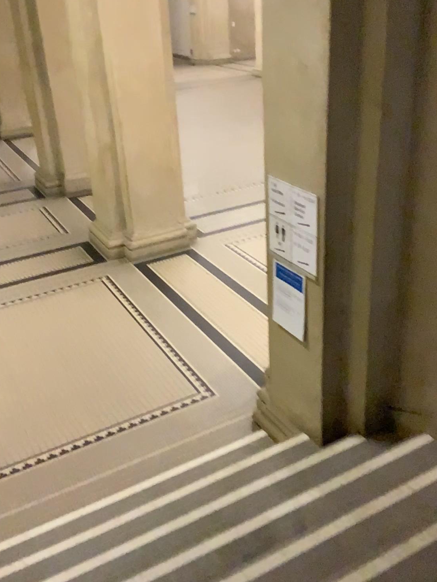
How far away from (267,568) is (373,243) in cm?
148

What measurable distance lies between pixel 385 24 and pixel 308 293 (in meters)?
1.35

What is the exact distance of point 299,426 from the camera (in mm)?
3737

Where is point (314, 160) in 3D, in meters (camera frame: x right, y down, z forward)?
(0.45, -0.61, 2.90)

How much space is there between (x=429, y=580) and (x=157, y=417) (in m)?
2.60

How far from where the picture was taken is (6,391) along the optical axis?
15.7 ft

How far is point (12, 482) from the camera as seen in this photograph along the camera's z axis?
156 inches

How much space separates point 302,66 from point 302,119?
242mm

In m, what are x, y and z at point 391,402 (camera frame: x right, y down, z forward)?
(0.93, 0.60, 3.39)

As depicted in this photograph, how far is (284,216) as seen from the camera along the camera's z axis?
3226 mm

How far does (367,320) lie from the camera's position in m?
3.14

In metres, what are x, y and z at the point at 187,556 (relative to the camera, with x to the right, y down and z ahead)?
(-0.13, 1.10, 2.65)

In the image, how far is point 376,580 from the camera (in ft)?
6.99

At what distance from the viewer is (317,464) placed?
3324mm

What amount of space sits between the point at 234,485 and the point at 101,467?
3.63ft

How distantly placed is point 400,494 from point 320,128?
1629mm

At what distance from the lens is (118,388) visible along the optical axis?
476 cm

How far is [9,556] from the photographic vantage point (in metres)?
3.12
